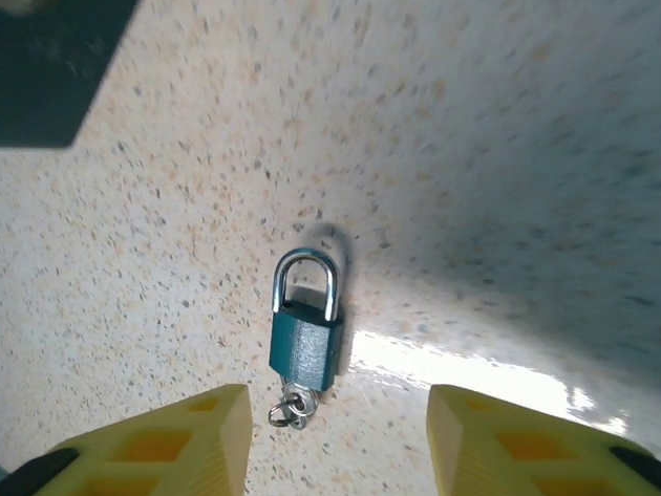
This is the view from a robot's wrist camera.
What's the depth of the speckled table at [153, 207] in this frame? about 177 mm
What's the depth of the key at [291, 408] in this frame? about 151 mm
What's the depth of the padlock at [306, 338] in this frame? about 134 mm
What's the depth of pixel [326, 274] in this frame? about 132 mm
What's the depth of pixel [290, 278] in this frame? about 146 mm
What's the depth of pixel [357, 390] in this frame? about 140 mm
